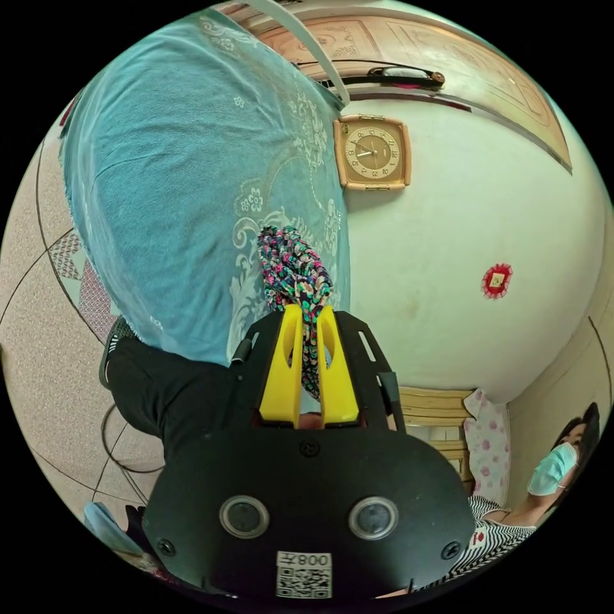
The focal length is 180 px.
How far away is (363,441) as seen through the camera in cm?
4.8

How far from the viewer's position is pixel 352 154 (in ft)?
2.477

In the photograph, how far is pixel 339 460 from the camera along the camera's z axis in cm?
4.3

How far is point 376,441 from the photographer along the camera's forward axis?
47 mm

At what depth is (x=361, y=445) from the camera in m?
0.047

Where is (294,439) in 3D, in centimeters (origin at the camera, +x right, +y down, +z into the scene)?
(-0.5, 4.1, 4.9)

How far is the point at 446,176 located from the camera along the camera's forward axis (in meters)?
0.706

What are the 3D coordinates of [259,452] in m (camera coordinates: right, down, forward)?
(-0.016, 0.044, 0.045)

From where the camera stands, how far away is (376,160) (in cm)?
76.5

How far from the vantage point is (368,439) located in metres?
0.048

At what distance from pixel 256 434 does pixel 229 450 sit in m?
0.011

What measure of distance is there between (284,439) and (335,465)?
0.71 inches

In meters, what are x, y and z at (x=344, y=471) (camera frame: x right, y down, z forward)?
(0.010, 0.047, 0.040)

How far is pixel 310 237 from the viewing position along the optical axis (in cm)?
58.6
